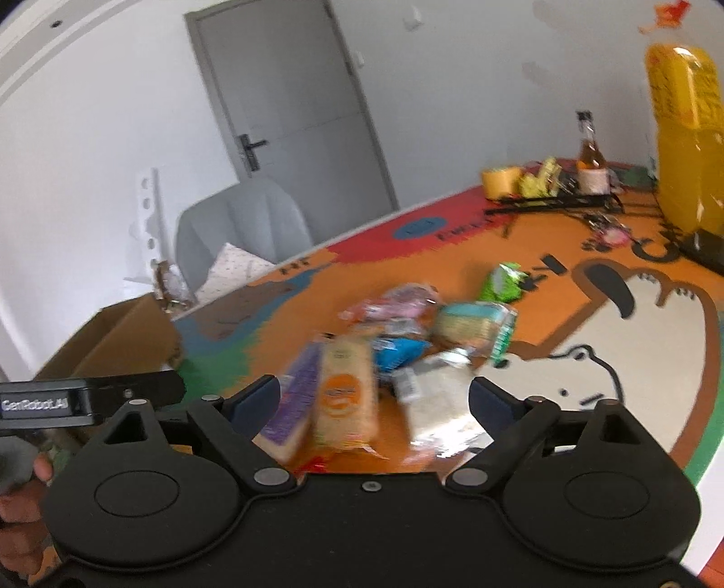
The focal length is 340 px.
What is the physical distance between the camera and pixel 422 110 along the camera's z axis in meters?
1.34

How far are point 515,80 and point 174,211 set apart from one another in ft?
5.89

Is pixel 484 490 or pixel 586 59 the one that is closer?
pixel 484 490

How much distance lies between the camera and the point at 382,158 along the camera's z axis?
6.488 ft

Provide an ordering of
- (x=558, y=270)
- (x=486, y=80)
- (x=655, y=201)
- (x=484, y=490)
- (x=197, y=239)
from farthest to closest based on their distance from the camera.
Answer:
(x=197, y=239) > (x=486, y=80) > (x=655, y=201) > (x=558, y=270) > (x=484, y=490)

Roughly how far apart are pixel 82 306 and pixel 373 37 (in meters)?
2.34

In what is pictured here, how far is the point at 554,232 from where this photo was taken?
1.271 feet

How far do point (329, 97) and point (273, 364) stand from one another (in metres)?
1.90

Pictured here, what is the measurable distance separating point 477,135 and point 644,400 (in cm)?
118.2

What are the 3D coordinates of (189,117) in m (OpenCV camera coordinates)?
(-1.034, -1.023, 1.512)

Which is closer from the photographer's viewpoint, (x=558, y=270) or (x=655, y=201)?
(x=558, y=270)

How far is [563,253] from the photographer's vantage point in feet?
1.11

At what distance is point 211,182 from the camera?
66.74 inches

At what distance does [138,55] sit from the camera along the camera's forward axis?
4.023 ft

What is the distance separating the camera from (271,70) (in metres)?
1.58

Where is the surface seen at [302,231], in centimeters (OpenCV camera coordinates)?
(-22.7, -21.6, 107.0)

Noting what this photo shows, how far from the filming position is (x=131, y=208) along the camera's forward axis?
1.56m

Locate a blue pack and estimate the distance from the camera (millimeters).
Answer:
(398,355), 240 millimeters

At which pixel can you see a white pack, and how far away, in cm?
(437, 407), 19.0 cm

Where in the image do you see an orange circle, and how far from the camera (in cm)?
(346, 390), 21.1 cm

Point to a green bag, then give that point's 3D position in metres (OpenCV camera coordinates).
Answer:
[504, 280], at (0.116, -0.016, 0.283)
